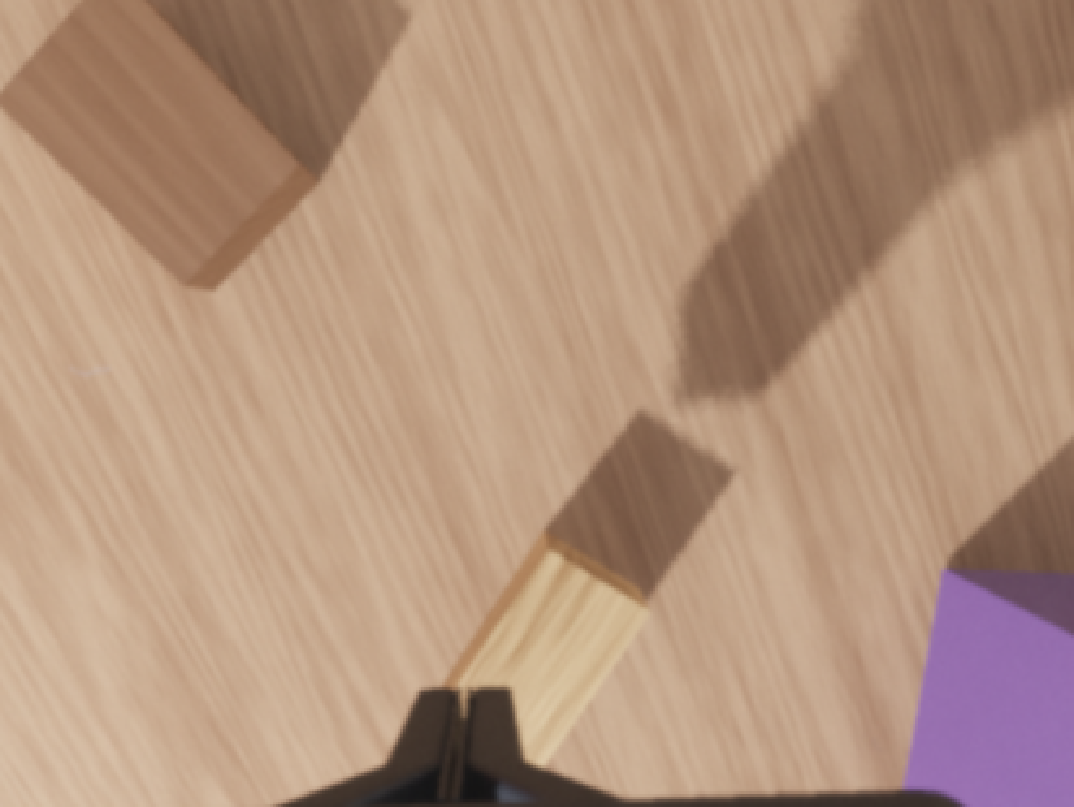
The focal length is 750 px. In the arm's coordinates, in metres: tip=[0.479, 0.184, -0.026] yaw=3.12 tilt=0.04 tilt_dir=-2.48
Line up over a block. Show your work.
Block: at (552, 641)
Spot straight below the gripper: (471, 682)
Offset right in the image ≈ 0.016 m
Offset up in the image ≈ 0.008 m
Image right, in the arm's axes = (cos(yaw), sin(yaw)) = (cos(3.12), sin(3.12)) = (-1.000, 0.022)
Image up, in the arm's axes = (-sin(yaw), cos(yaw)) = (-0.022, -1.000)
Move = offset right × image right + offset up × image up = 0.016 × (-1.000, 0.022) + 0.008 × (-0.022, -1.000) = (-0.016, -0.008) m
New position = tip + move = (0.479, 0.184) + (-0.016, -0.008) = (0.463, 0.176) m
Length of the move = √((-0.016)² + (-0.008)²) = 0.018 m
Lined up already (within 0.02 m)? 0.018 < 0.02, so yes
